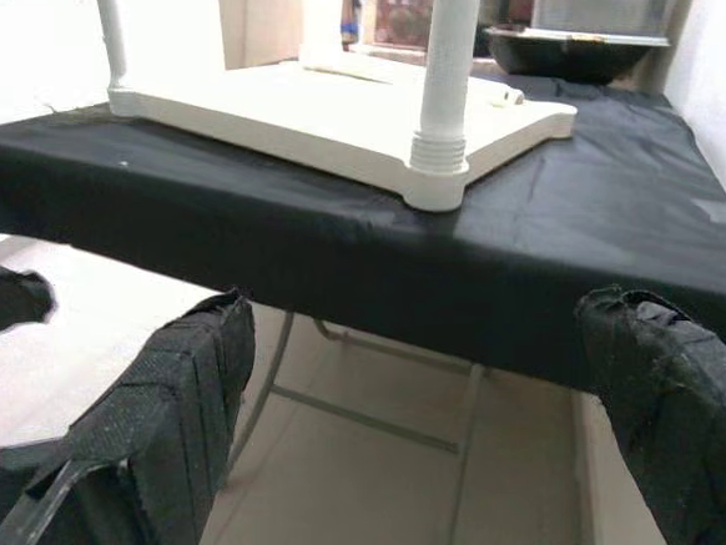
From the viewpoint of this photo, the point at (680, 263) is 37 cm away.
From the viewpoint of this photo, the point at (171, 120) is 58 cm away.
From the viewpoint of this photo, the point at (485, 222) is 41 cm away.
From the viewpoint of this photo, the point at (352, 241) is 40 cm away.
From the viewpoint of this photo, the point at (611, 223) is 43 cm away.
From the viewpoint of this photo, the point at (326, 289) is 43 cm away.
